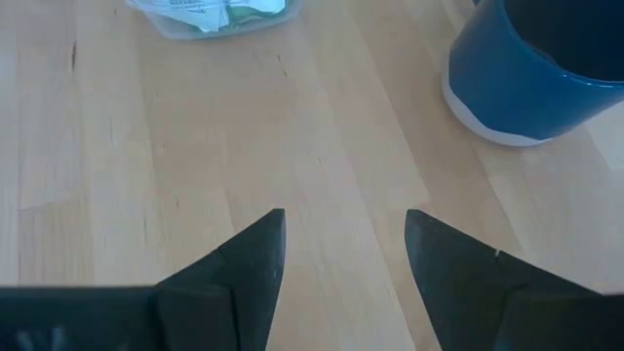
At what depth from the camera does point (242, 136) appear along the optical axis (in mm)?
232

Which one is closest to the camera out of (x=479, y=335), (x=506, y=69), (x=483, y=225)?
(x=479, y=335)

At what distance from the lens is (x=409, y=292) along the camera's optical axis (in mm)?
197

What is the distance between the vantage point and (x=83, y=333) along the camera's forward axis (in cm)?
3.5

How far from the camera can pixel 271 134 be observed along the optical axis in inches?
9.19

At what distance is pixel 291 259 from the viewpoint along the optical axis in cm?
20.3

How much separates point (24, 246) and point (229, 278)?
0.735 ft

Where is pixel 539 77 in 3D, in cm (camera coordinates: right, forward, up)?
(12.3, 16.8, 5.2)

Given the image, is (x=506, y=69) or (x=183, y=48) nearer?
(x=506, y=69)

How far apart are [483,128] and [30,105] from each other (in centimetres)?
33.6

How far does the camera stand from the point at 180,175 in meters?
0.222

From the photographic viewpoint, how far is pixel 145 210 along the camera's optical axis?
0.213m

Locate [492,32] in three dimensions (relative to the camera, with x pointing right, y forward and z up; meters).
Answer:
(0.104, 0.179, 0.080)

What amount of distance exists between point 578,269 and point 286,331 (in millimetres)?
191

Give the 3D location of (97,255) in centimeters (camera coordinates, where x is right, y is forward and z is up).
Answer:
(-13.8, 20.2, -5.3)

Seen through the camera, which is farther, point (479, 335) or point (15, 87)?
point (15, 87)

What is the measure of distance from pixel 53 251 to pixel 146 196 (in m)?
0.066

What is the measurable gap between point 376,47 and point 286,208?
0.153 metres

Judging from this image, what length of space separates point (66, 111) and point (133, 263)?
132 millimetres

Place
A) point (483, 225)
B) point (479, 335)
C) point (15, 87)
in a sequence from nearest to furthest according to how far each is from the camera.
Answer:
1. point (479, 335)
2. point (483, 225)
3. point (15, 87)

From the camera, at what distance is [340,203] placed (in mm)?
216

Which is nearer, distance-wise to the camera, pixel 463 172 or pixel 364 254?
pixel 364 254

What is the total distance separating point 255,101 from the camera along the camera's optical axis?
0.794ft
